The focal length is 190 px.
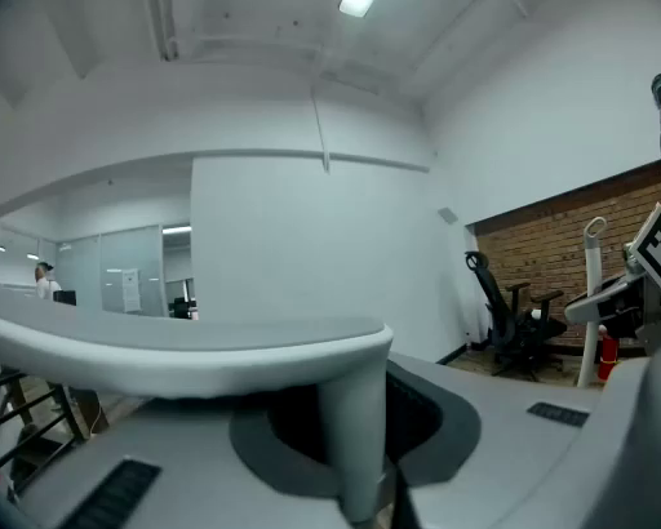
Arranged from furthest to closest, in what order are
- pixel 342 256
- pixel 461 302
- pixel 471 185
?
pixel 461 302
pixel 471 185
pixel 342 256

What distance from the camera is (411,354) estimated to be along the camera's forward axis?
159.4 centimetres

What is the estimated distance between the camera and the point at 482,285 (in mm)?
1426

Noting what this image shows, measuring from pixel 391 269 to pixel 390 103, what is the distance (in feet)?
6.477

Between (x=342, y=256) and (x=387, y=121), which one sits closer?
(x=342, y=256)

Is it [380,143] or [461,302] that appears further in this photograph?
[461,302]

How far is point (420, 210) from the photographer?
1823 mm

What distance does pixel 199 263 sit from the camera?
3.800 ft

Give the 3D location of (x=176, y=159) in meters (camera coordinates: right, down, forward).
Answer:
(-1.159, -0.761, 1.138)

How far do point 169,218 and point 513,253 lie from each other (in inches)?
186.48

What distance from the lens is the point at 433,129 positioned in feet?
6.243

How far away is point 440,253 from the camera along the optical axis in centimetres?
185.6

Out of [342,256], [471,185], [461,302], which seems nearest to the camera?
[342,256]

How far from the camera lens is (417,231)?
177.5cm

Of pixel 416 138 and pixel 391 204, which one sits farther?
pixel 416 138

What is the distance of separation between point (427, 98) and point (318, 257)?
8.311 ft

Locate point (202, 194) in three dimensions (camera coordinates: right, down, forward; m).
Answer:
(-0.906, -0.482, 1.196)

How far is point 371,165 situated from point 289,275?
1258mm

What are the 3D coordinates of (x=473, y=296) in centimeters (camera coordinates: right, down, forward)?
(151.5, 35.5, 176.7)

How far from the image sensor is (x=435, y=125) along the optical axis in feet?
6.107

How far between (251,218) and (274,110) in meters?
0.993

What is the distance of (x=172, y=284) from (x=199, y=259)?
4.227m

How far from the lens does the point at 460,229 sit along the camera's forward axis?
1836 mm
